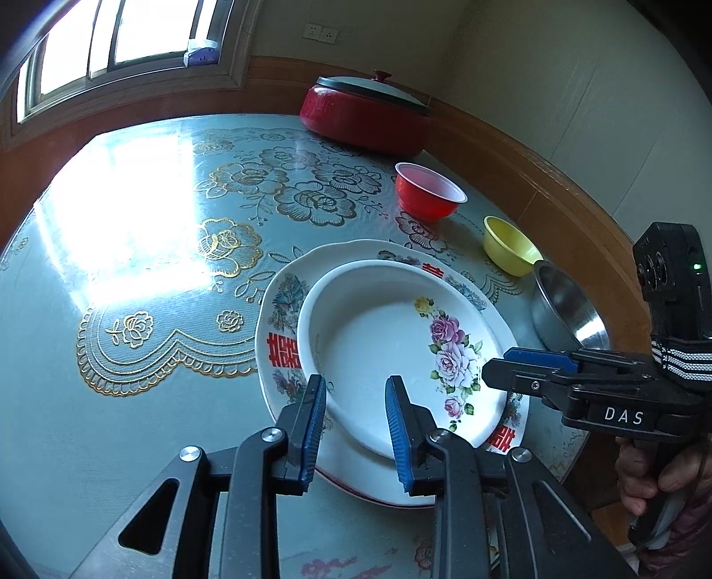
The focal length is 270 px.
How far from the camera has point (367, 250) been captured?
0.223 meters

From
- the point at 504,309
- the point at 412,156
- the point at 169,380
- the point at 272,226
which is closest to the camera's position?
the point at 169,380

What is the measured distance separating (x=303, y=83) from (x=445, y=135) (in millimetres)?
872

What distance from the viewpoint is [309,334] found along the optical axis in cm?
15.4

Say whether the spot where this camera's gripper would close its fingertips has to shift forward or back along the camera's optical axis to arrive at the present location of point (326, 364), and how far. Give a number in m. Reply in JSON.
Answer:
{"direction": "forward", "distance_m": 0.037}

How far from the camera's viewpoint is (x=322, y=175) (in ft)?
1.301

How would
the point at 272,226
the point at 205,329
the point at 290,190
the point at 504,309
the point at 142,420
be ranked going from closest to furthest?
the point at 142,420 → the point at 205,329 → the point at 272,226 → the point at 504,309 → the point at 290,190

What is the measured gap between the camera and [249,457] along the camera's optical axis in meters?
0.066

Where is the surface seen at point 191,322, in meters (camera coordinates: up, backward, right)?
(-0.009, -0.182, -0.124)

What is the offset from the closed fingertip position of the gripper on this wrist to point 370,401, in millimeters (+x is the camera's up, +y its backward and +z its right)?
(-21, -30, 10)

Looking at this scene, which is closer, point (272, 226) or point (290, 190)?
point (272, 226)

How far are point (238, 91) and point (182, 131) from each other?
78.7 cm

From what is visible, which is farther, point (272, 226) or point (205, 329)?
point (272, 226)

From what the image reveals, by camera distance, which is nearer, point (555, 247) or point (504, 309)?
point (504, 309)

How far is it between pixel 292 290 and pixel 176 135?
0.545 m

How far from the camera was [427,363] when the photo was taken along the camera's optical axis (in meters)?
0.193

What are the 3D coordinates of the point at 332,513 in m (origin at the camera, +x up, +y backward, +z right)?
(-0.120, -0.129, -0.013)

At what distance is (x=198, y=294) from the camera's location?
198 millimetres

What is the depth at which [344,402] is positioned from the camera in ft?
0.505

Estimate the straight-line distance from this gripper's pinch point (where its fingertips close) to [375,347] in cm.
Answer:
6.2

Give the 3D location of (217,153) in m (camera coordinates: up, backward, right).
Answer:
(0.270, -0.373, -0.236)

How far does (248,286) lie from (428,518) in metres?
0.225

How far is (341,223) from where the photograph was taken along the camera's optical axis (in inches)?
12.51

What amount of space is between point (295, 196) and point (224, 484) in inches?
13.32

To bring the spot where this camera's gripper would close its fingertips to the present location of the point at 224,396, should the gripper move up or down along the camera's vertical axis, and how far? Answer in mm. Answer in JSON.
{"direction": "down", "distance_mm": 21}

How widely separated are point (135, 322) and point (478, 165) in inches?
61.91

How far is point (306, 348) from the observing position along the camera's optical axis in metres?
0.147
